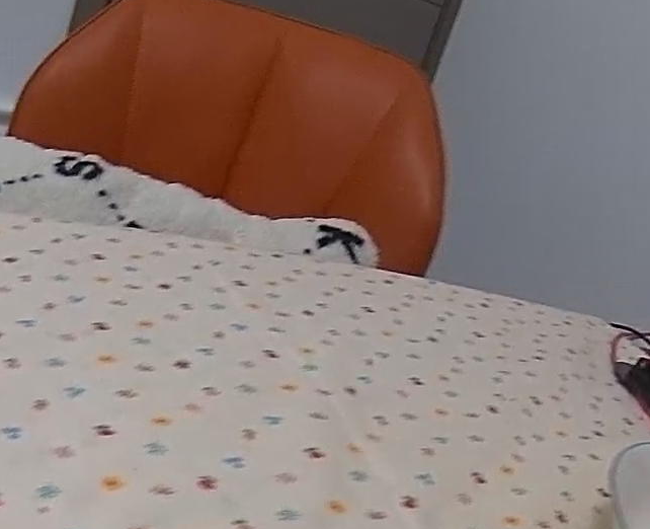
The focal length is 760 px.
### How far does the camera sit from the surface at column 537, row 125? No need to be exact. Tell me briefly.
I'd say 1.57 m.

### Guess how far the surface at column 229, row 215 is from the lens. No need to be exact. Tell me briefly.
Roughly 0.78 m.

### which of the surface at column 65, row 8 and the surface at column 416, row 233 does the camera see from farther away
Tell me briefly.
Probably the surface at column 65, row 8.

